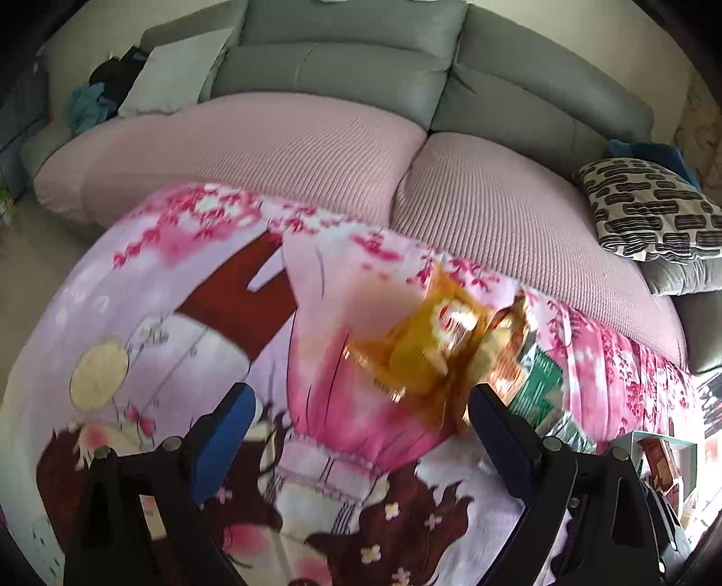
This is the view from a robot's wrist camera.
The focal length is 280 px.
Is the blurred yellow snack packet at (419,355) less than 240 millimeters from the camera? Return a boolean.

True

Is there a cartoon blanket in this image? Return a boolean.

True

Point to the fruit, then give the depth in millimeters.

This photo doesn't show any fruit.

